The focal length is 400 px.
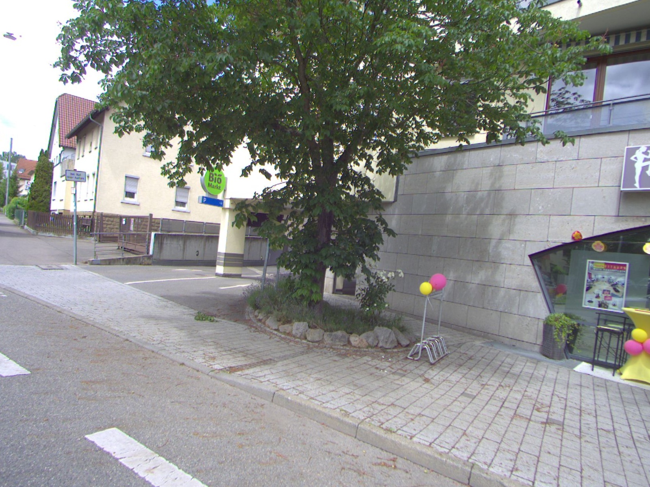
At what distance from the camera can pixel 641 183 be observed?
7.13 m

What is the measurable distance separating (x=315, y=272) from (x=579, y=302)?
515 cm

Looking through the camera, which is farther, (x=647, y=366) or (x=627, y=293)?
(x=627, y=293)

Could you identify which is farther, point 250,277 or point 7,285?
point 250,277

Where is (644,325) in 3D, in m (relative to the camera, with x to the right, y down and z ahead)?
(5.22, 1.30, 6.79)

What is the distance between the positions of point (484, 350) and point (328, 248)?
140 inches

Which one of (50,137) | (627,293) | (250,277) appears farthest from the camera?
(50,137)

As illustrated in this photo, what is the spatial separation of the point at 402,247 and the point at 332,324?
14.6ft

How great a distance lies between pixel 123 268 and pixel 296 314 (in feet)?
28.3

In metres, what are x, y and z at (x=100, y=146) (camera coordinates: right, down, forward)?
(-13.60, -5.64, 23.81)

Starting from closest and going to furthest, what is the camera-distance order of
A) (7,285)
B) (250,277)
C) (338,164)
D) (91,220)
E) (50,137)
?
(338,164) < (7,285) < (250,277) < (91,220) < (50,137)

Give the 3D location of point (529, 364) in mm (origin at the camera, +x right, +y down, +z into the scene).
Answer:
(3546, 2024, 7076)

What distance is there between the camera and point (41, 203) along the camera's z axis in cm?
3601

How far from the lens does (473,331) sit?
361 inches

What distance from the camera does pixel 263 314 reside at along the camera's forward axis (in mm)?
8046

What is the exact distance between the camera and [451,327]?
9583 mm

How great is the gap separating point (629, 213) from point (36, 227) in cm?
2765

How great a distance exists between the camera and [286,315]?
728cm

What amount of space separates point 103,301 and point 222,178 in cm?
781

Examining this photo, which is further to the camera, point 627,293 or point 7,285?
point 7,285

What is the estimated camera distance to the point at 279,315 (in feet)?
24.6

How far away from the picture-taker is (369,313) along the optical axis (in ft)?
24.5

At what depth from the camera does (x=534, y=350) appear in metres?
8.23
